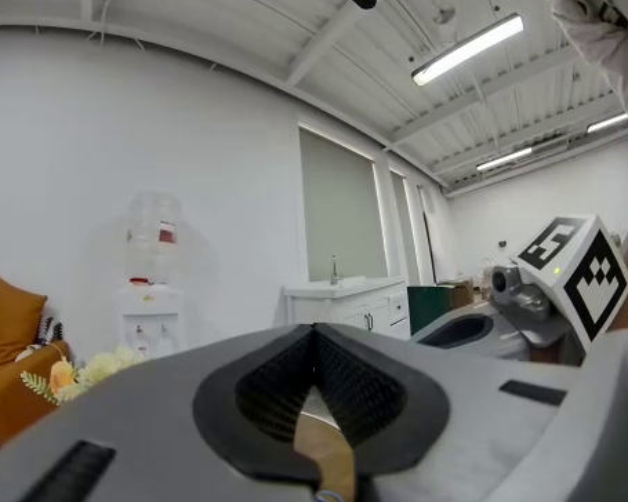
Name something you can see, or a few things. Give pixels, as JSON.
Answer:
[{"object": "scissors", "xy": [327, 501]}]

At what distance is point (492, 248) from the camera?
4.058 metres

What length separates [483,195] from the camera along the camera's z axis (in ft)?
13.486

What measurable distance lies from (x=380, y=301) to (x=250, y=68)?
2331mm

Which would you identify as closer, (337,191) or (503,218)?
(337,191)

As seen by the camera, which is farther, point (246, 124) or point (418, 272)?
point (418, 272)

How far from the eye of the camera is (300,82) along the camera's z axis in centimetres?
178.1

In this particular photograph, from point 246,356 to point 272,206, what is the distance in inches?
64.65

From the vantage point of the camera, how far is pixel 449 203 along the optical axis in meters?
4.756

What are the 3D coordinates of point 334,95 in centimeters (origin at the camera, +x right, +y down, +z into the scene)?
(25.8, -185.5, 207.0)

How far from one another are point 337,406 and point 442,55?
7.813 ft

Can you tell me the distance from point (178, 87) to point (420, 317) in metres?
3.107

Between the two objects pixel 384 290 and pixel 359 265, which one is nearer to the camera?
pixel 384 290

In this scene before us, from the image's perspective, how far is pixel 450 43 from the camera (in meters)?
1.194

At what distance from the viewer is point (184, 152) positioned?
3.957 ft

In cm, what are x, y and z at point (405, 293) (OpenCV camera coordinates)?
(82.5, 39.9, 182.7)

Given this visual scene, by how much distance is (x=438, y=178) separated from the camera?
13.677 ft

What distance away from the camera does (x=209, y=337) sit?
47.57 inches
